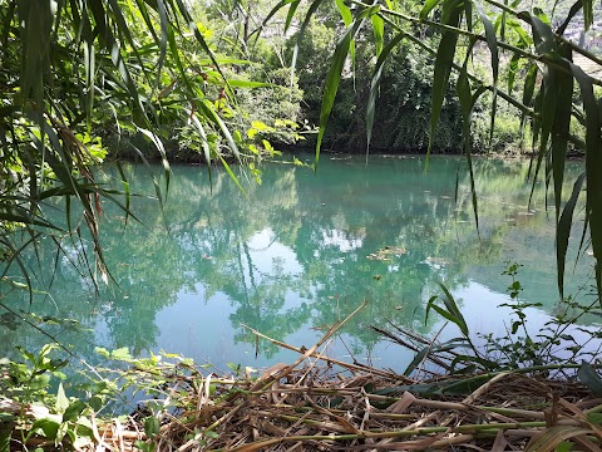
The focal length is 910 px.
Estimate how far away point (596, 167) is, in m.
1.856
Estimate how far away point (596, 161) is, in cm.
185.3
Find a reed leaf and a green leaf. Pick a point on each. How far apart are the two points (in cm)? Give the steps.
Reed leaf: pixel (378, 86), depth: about 211.7 cm
Green leaf: pixel (334, 82), depth: about 213.9 cm
Offset across the image: about 10.2 cm
Depth offset = 213.9 - 211.7 = 2.2 cm
Total distance = sqrt(offset across the image^2 + depth offset^2) = sqrt(10.2^2 + 2.2^2) = 10.4 cm
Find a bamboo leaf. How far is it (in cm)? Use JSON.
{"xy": [561, 127], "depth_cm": 193.7}
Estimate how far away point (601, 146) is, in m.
1.863
